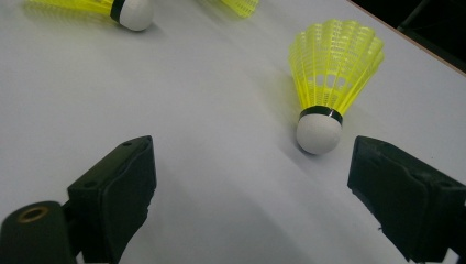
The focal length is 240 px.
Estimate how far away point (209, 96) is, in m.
0.16
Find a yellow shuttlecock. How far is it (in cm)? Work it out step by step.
Pixel: (335, 57)
Endpoints: (298, 124), (353, 21)
Span in pixels = sqrt((353 - 298)^2 + (124 - 21)^2) = 117 px
True span: about 7.2 cm
Distance = focal length * true span / span in pixels = 240 * 7.2 / 117 = 14.8 cm
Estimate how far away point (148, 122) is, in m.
0.13
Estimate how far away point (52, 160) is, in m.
0.11
